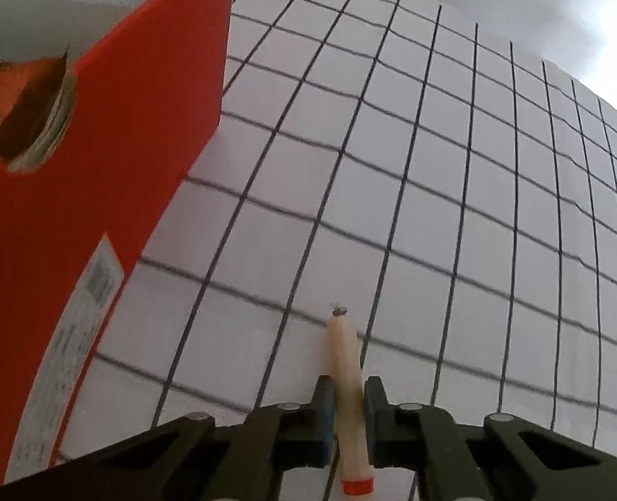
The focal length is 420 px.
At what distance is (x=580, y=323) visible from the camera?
0.211m

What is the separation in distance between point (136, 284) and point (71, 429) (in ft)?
0.223

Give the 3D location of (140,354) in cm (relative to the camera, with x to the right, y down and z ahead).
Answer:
(-6.9, 4.1, 15.8)

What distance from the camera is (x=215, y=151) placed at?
20.6 cm

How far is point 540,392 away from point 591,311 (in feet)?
0.240

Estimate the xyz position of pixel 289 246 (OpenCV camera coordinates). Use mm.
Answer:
(-9, -2, 192)

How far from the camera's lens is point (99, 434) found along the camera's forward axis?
0.140m

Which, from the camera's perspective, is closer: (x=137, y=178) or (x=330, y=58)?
(x=137, y=178)

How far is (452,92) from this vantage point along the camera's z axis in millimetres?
269

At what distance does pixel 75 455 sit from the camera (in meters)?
0.134

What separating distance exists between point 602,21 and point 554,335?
98.5 cm

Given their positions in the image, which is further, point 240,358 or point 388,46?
point 388,46

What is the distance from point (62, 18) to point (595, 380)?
35.9cm

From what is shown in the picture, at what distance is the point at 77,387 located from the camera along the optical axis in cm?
14.6

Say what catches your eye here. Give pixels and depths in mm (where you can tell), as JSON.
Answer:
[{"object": "stick", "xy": [347, 389]}, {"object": "box", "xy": [90, 227], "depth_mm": 120}, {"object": "cloth", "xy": [465, 194], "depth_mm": 230}]

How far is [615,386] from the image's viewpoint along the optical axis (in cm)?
19.8

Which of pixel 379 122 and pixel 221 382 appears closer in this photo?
pixel 221 382

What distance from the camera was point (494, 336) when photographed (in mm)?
195
